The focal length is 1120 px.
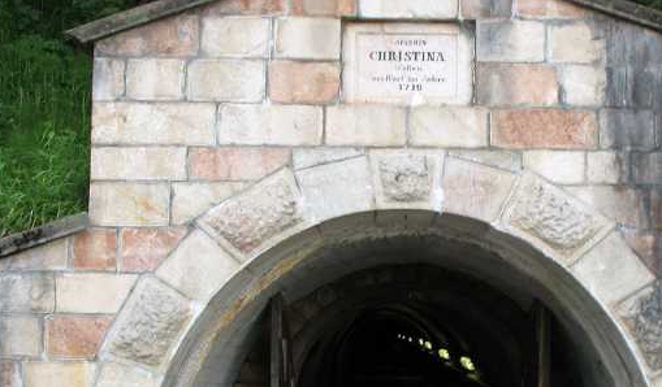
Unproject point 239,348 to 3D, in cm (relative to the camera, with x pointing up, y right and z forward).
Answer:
(-125, -73, 902)

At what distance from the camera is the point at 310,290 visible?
989 cm

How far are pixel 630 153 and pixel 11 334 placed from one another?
3807 millimetres

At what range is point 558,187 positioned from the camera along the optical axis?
6.63 m

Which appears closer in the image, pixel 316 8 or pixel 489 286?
pixel 316 8

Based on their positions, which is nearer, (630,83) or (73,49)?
(630,83)

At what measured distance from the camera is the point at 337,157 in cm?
672

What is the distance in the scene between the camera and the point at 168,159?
22.2 feet

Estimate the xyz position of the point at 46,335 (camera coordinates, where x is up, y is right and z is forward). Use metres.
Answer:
(-0.84, -1.67, 6.69)

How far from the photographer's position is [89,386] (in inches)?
262

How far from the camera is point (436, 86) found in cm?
674

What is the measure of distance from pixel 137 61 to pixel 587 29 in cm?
269

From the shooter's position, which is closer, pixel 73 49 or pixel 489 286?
pixel 489 286

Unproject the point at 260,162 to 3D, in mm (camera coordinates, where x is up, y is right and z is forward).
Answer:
(179, -414, 6738)

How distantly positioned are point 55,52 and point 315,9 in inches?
248

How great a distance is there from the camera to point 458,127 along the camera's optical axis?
6693 millimetres

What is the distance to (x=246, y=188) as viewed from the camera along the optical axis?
22.0ft

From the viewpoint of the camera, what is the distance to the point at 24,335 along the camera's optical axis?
669cm

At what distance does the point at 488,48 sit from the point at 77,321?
291cm

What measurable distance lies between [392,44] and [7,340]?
2863mm

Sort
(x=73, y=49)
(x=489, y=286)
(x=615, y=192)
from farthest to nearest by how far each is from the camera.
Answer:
(x=73, y=49) → (x=489, y=286) → (x=615, y=192)

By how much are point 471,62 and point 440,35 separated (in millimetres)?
255

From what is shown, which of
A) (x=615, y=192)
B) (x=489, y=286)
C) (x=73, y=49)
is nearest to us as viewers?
(x=615, y=192)
